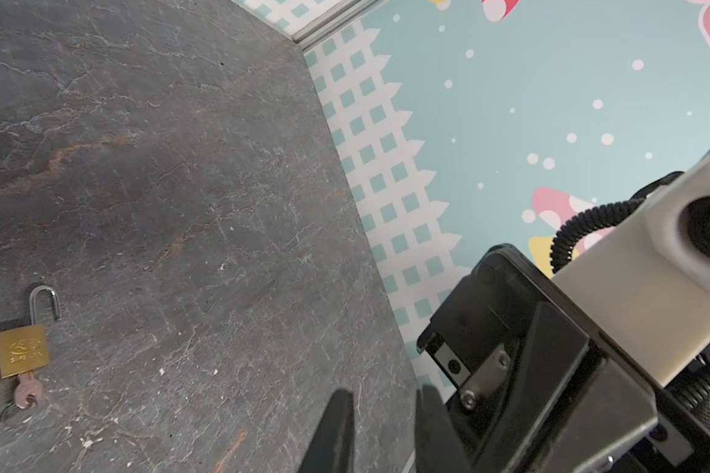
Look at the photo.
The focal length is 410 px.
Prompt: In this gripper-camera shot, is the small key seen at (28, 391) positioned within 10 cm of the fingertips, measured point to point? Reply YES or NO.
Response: NO

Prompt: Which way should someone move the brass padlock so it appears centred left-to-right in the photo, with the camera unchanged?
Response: right

